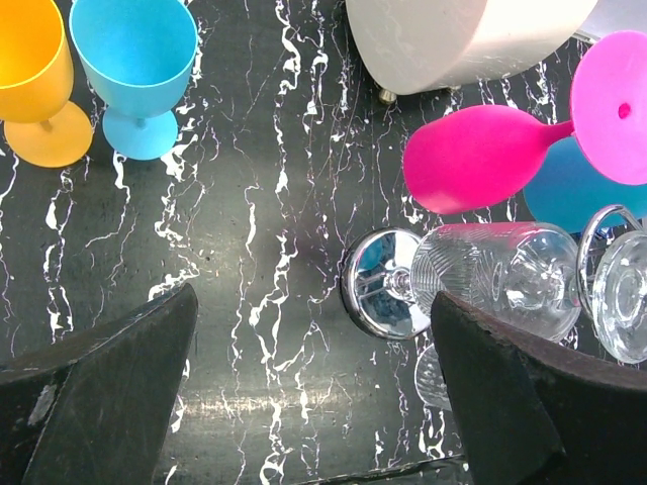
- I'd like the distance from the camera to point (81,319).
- Somewhere near 0.379 meters.
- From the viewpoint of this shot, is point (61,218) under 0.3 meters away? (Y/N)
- N
